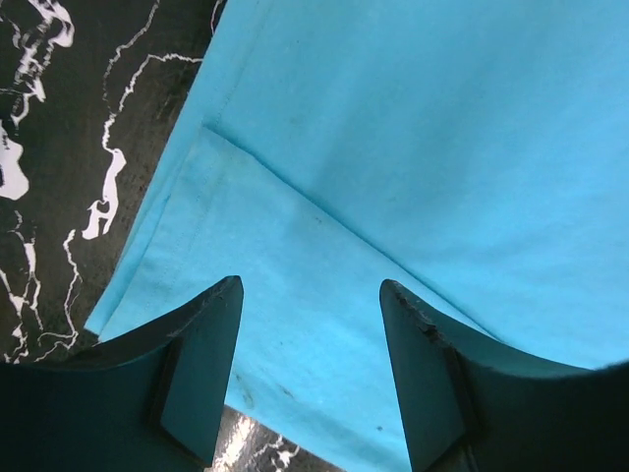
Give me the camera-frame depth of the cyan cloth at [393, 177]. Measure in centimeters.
That's 18.5 cm.
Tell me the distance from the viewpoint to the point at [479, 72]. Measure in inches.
About 6.7 in.
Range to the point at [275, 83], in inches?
Roughly 6.9 in from the viewpoint.
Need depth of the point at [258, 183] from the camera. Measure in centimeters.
Its depth is about 18.8 cm.
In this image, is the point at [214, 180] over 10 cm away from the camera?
Yes
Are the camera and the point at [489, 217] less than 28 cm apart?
Yes
